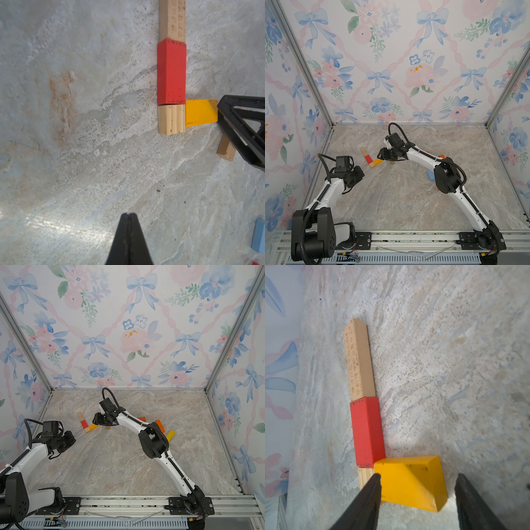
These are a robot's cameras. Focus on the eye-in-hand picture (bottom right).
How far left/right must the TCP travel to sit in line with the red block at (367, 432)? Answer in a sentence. To line the gripper up with the red block at (367, 432), it needs to move 5cm left.
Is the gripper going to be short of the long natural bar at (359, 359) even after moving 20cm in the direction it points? Nope
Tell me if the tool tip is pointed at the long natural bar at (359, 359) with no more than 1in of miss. Nope
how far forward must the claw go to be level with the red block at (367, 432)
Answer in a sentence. The fingertips would draw even with the red block at (367, 432) after a forward move of 4cm.
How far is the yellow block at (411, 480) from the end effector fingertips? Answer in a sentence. The straight-line distance between the gripper tips and the yellow block at (411, 480) is 1cm.
